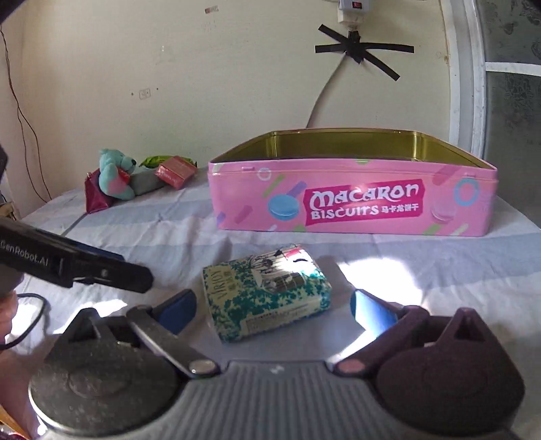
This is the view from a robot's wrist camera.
I need the magenta pouch at the green-and-white tissue pack. Do I move it left or right in the picture?

right

Quick one: in the image, is the green-and-white tissue pack right of the red box near x=176, y=171 or left of it?

right

Given a maximum jaw aperture of 3 in, is the green-and-white tissue pack too wide to be grasped between the jaws?

no

to bring the magenta pouch to the green-and-white tissue pack, closer to camera or farther from camera?

closer

When the red box near x=176, y=171 is moved over to the green-and-white tissue pack, does it end up farther from the camera or closer to it?

closer

Tell me whether the teal plush bear has to head closer to the camera or farther from the camera to reach the green-and-white tissue pack.

closer

To end up at the green-and-white tissue pack, should the teal plush bear be nudged left or right?

right

Hey, in this wrist-cam shot, is the red box near x=176, y=171 down or up from the green-and-white tissue pack?

up

